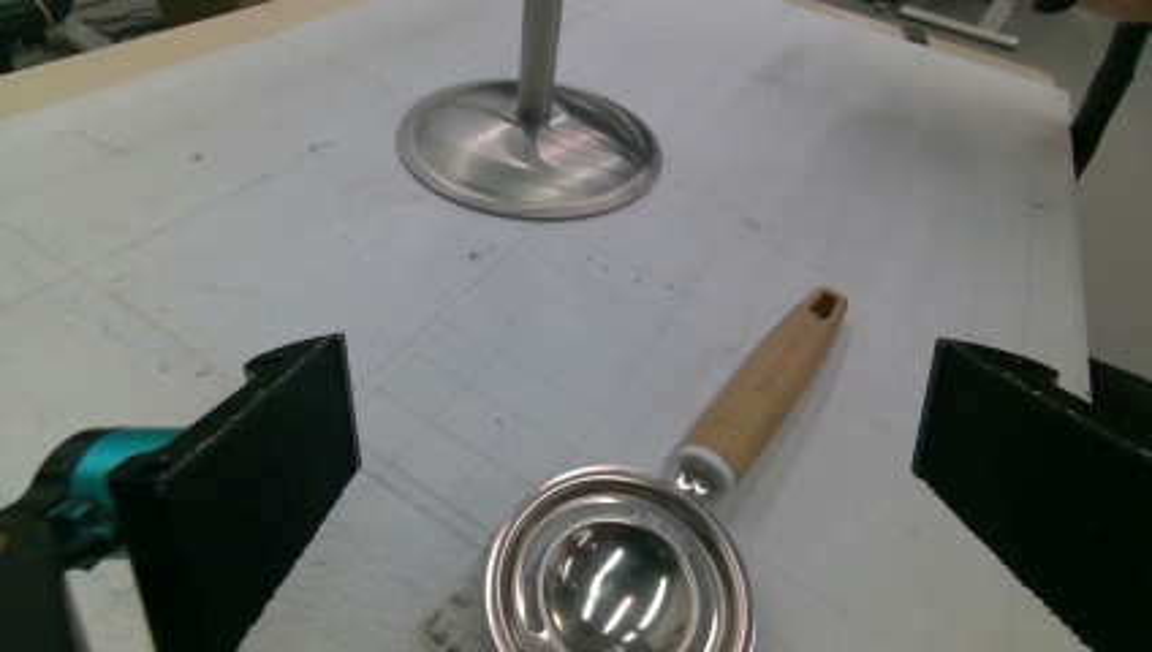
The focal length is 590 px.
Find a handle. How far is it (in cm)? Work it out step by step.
Position in the image: (737, 425)
Opposite edges: (742, 365), (792, 403)
Span in the image = √((792 - 742)² + (403 - 365)²) = 63 px
Physical span ≈ 2.2 cm
Distance = focal length · physical span / span in the image = 590 · 2.2 / 63 = 20.6 cm
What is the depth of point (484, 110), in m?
0.34
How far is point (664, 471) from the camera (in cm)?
20.2
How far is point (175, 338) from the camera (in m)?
0.21
